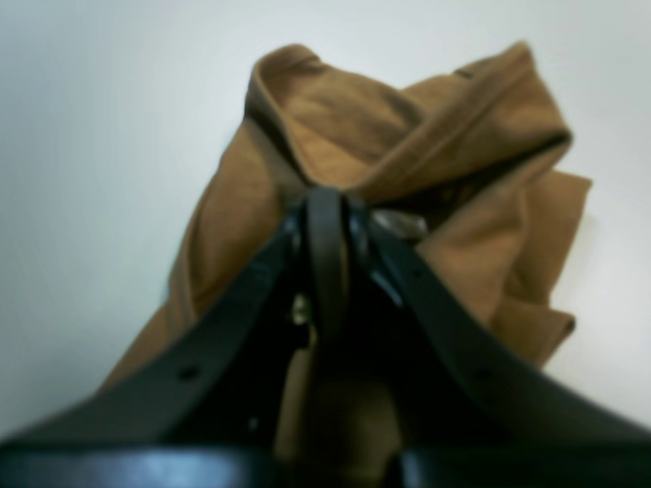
### Determine whether pixel (326,267) is positioned at a distance of less than 5 cm from the camera.
No.

### Say the depth of pixel (117,267). (Unit: cm)
19.3 cm.

### Where along the depth axis is pixel (49,268), counting from the camera? (Unit: cm)
20.2 cm.

### please estimate depth for pixel (467,344)
(Unit: cm)
6.3 cm.

### Camera distance of pixel (70,208)? (Unit: cm)
21.1 cm.

### What's the camera depth reading for pixel (582,155)? (Unit: cm)
16.2 cm.

### camera to pixel (143,137) distance pls
(Unit: cm)
22.0 cm.

### distance pixel (70,208) and pixel (582,155)
(Unit: cm)
26.0 cm.

